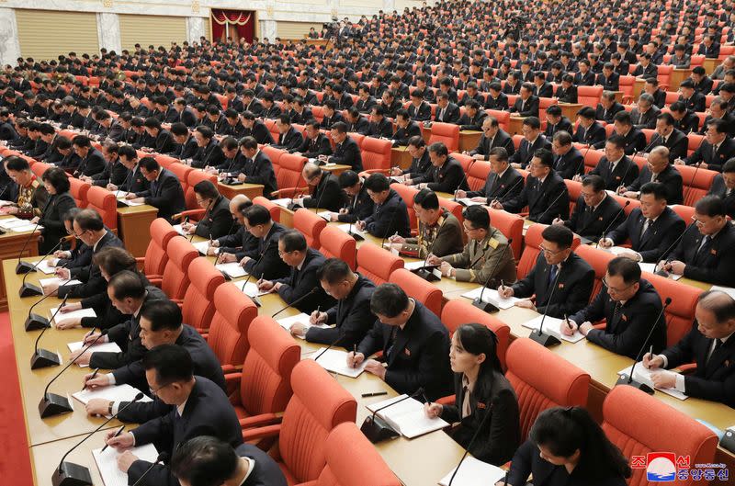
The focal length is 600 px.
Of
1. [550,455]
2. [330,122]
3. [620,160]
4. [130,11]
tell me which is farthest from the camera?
[130,11]

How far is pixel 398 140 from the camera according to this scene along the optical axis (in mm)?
7418

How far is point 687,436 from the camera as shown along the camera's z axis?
1823mm

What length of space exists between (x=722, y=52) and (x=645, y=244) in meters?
8.87

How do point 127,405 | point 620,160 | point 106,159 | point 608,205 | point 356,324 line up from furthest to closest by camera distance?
point 106,159
point 620,160
point 608,205
point 356,324
point 127,405

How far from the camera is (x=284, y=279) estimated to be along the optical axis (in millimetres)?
3715

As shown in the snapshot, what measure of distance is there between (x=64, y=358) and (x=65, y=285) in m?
0.87

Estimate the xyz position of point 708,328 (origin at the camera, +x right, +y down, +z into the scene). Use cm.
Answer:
(143, 36, 251)

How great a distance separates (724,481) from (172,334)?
7.33ft

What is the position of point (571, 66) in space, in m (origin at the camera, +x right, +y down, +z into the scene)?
(3.76, -3.26, 11.04)

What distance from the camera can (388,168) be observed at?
674 centimetres

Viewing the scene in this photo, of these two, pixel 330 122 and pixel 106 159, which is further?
pixel 330 122

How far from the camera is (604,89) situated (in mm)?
9203

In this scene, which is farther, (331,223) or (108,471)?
(331,223)

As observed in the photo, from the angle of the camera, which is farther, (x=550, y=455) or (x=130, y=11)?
(x=130, y=11)

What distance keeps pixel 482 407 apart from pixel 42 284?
2749mm

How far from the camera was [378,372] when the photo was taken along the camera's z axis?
106 inches

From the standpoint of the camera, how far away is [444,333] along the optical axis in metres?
2.67

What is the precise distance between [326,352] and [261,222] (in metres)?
1.30

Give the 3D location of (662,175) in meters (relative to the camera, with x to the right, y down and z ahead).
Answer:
(2.38, -0.55, 4.82)

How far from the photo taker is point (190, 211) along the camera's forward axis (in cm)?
527

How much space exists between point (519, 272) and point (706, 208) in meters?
1.18

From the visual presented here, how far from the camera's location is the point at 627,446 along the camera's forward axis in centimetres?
205
